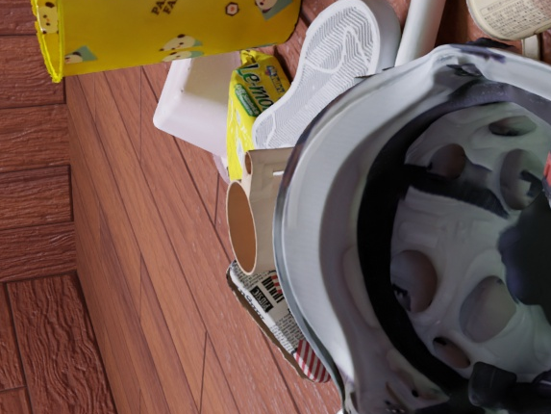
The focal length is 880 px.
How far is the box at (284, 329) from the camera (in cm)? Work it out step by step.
Edge pixels: (235, 261), (316, 382)
Real span ≈ 15.2 cm
Span in pixels = √((316 − 235)² + (382 − 261)²) = 146 px
Depth = focal length × real span / span in pixels = 880 × 15.2 / 146 = 91.6 cm
